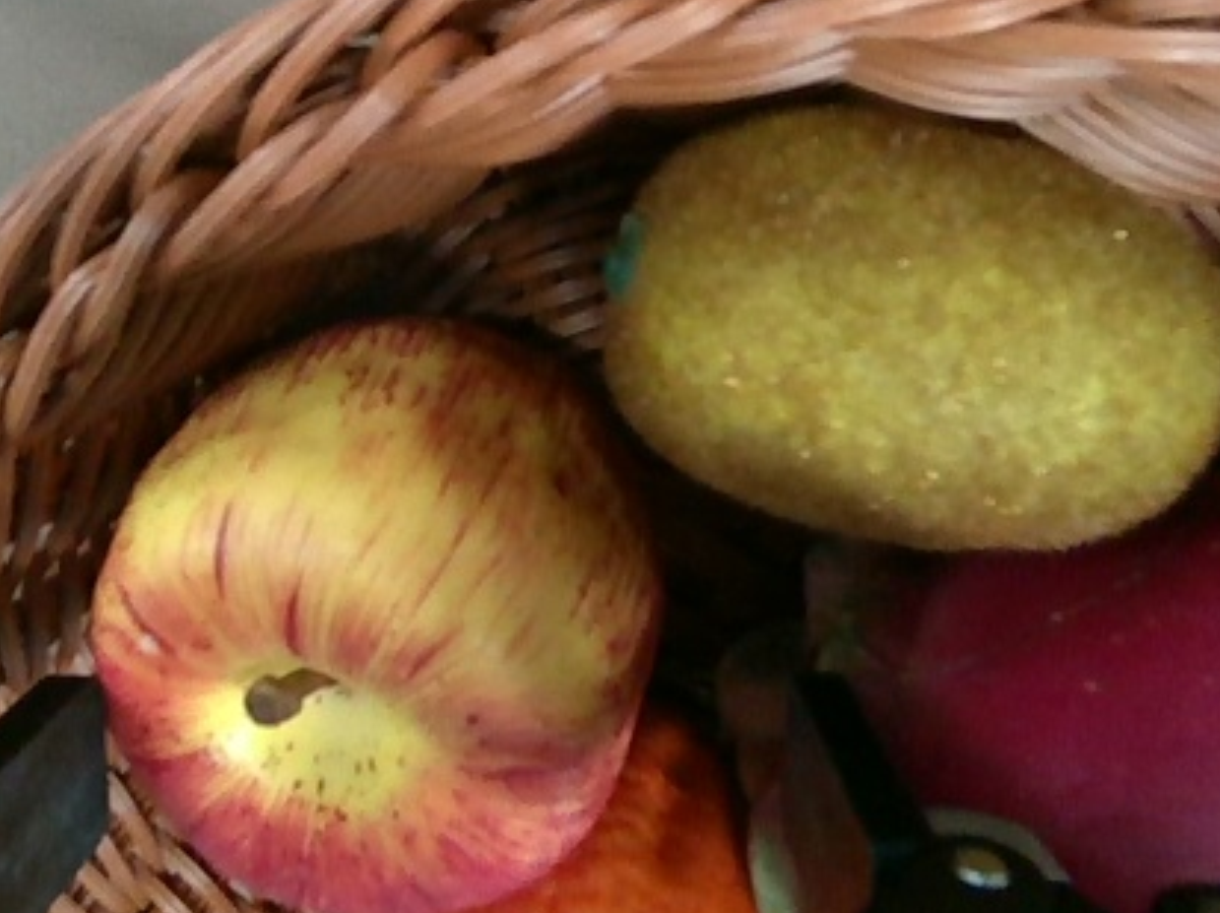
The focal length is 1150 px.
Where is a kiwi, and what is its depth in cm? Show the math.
Position in the image: (902, 329)
Edges: (875, 538), (966, 125)
Size in pixels = √((966 - 875)² + (538 - 125)²) = 423 px
Physical size ≈ 4.2 cm
Depth = focal length × physical size / size in pixels = 1150 × 4.2 / 423 = 11.4 cm
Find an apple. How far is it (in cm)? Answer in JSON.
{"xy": [376, 610], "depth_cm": 11.8}
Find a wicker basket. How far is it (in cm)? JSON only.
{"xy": [429, 131], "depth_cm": 10.2}
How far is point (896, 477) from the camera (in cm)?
10.9
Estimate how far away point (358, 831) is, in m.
0.129
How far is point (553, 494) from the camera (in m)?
0.127
